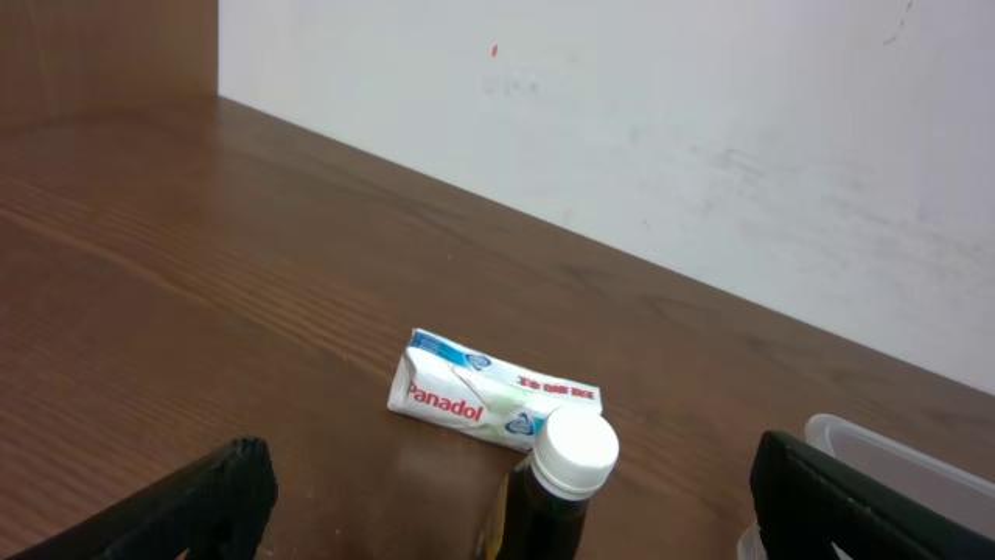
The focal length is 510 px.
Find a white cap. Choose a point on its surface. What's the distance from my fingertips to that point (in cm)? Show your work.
Where the fingertips would meet: at (496, 460), depth ≈ 9.5 cm
White cap: at (576, 451), depth ≈ 18.3 cm
Forward = object depth - fingertip depth = 18.3 - 9.5 = 8.8 cm
Right of the fingertips ≈ 2.8 cm
Down from the fingertips ≈ 2.8 cm
Straight-line distance = sqrt(forward^2 + right^2 + down^2) = sqrt(8.8^2 + 2.8^2 + 2.8^2) = 9.6 cm
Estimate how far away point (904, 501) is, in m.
0.066
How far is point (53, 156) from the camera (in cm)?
45.2
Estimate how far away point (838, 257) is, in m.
0.559
